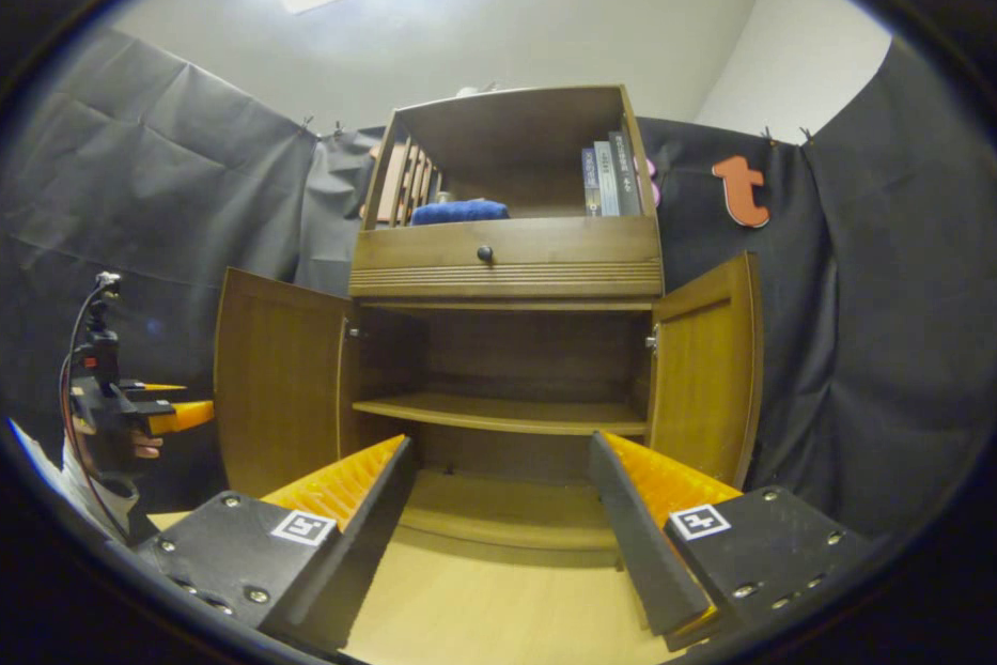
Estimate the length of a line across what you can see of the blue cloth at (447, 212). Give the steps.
Actual size ≈ 18.4 cm
Opposite edges: (412, 215), (507, 207)
Size in the image = sqrt((507 - 412)^2 + (215 - 207)^2) = 95 px
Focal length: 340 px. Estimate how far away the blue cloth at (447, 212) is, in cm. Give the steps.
Depth = focal length * actual size / size in the image = 340 * 18.4 / 95 = 65.9 cm
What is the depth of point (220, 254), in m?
0.644
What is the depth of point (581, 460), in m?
0.798
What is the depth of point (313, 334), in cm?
50.8
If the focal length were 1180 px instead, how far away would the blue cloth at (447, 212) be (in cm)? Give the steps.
Depth = focal length * actual size / size in the image = 1180 * 18.4 / 95 = 228.5 cm
